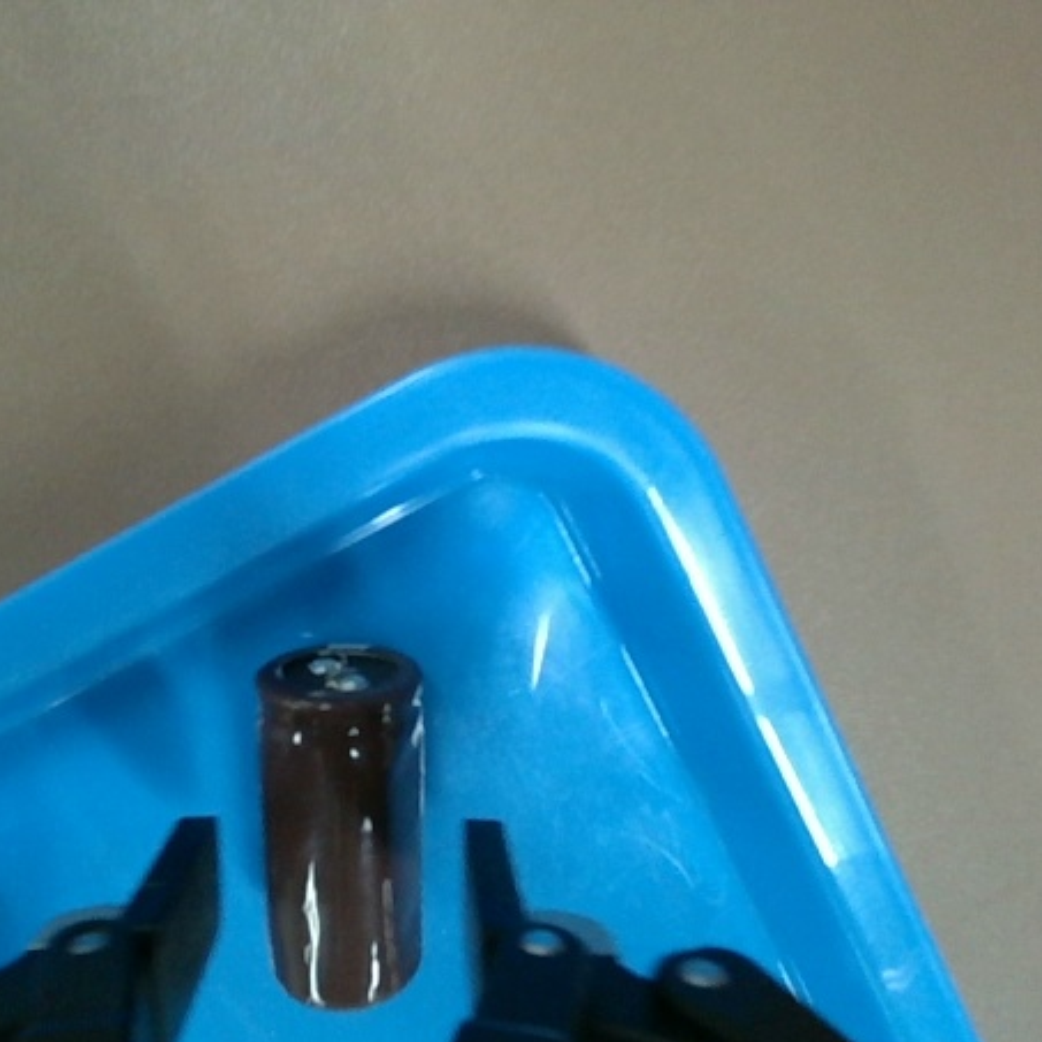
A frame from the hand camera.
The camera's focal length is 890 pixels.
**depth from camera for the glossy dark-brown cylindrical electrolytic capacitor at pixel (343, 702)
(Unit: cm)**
14 centimetres

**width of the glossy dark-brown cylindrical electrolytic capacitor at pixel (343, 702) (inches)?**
1 inch

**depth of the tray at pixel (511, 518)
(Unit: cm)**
16 centimetres

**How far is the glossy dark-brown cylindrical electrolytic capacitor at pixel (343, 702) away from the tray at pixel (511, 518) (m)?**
0.05 metres

